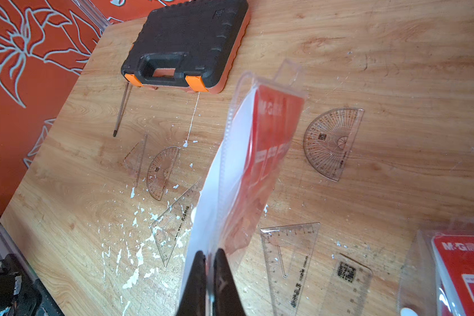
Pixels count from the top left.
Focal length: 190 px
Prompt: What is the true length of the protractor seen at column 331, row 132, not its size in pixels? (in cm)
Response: 9.0 centimeters

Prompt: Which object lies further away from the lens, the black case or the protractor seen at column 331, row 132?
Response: the black case

